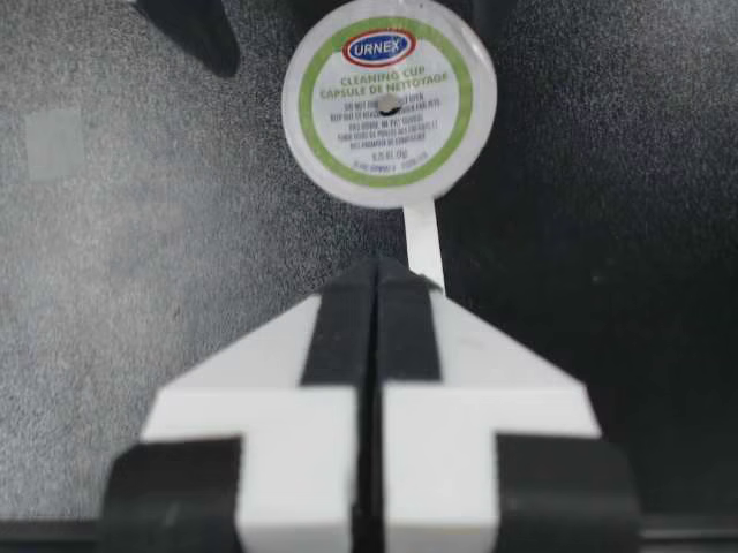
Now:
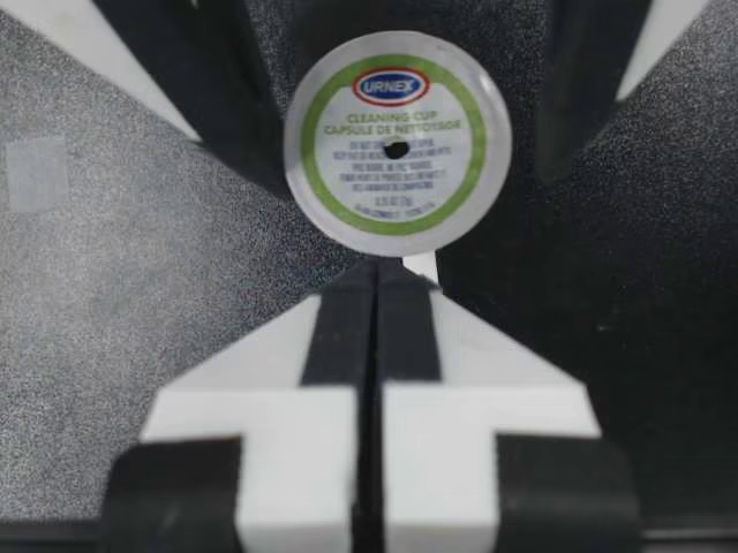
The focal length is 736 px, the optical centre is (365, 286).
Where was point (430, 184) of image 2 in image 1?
[423, 136]
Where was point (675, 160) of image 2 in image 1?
[664, 116]
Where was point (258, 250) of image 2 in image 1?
[266, 211]
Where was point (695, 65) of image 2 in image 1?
[682, 24]
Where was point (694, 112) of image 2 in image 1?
[682, 69]
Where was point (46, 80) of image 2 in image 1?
[62, 54]
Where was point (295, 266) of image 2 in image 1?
[301, 226]
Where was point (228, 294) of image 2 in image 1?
[238, 254]
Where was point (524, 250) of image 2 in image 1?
[520, 205]
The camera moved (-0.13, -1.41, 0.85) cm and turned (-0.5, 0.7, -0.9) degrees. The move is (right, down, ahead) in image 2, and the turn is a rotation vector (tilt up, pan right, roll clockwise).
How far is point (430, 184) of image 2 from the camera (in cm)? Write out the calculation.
Match in image 1: (423, 136)
Lens distortion: small
With the camera's turn undone = (423, 136) rotated by (0.5, -0.7, 0.9) degrees = (416, 130)
Disparity in y = 130 - 184 = -54 px
Pixels from centre = 130 - 286 = -156 px
Depth = (focal length × move down - pixels from centre × move ahead) / disparity = (736 × (-1.41) - (-156) × 0.85) / (-54) = (-1037.76 - (-132.6)) / (-54) = -905.16 / (-54) = 16.8 cm
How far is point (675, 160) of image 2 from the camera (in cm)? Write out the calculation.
Match in image 1: (664, 116)
Lens distortion: small
With the camera's turn undone = (664, 116) rotated by (0.5, -0.7, 0.9) degrees = (657, 115)
Disparity in y = 115 - 160 = -45 px
Pixels from centre = 115 - 286 = -171 px
Depth = (focal length × move down - pixels from centre × move ahead) / disparity = (736 × (-1.41) - (-171) × 0.85) / (-45) = (-1037.76 - (-145.35)) / (-45) = -892.41 / (-45) = 19.8 cm
